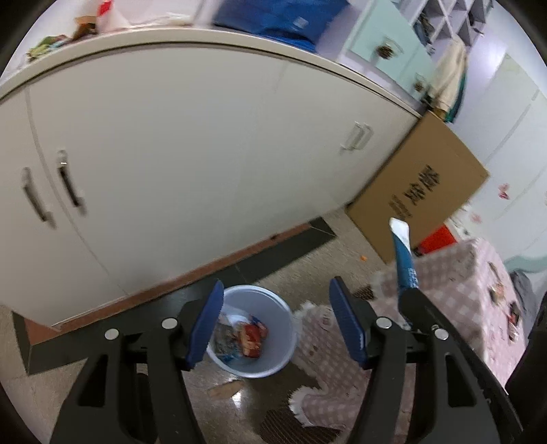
Prompt: Which one is closer up, the spot at (376, 321) or the bin located at (273, 351)?
Response: It's the spot at (376, 321).

Prompt: What is the true 3D distance from the bin located at (273, 351) to the spot at (445, 261)?
Response: Approximately 0.517 m.

Prompt: Is the cabinet located at (191, 143) farther from the camera than the spot at (365, 261)?
Response: no

Prompt: Length of the straight line joining the spot at (395, 304) and the cabinet located at (191, 143)?
Response: 0.408 m

